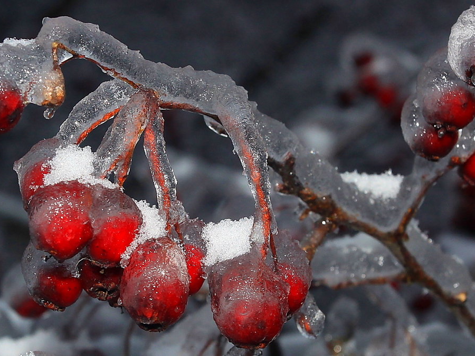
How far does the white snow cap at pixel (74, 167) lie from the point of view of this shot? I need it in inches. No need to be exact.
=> I'd say 5 inches.
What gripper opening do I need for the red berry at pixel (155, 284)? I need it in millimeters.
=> About 8 millimeters across.
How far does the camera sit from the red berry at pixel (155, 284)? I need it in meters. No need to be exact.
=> That's 0.11 meters.
